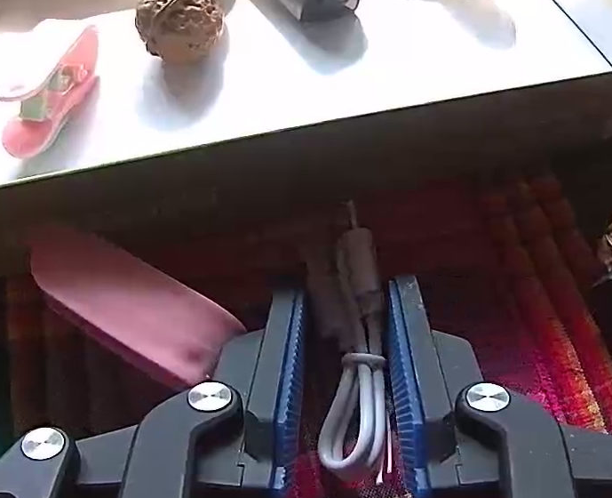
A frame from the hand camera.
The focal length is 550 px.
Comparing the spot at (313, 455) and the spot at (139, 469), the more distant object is the spot at (313, 455).
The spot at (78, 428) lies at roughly 11.5 centimetres from the camera.
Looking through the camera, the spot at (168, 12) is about 15.1 centimetres away.
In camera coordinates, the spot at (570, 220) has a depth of 14.9 centimetres.
